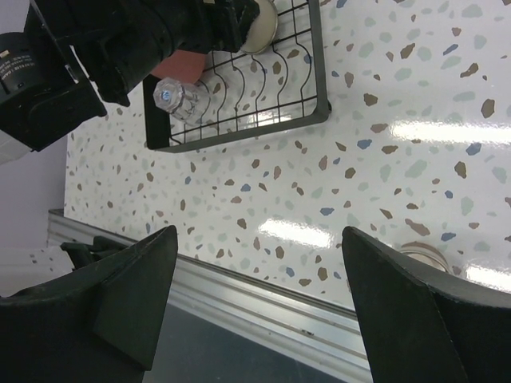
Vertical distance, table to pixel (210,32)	15.8 centimeters
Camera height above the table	42.3 centimeters
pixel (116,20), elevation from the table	26.8 centimeters
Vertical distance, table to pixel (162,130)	4.3 centimeters
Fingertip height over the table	29.3 centimeters
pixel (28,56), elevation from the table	30.1 centimeters
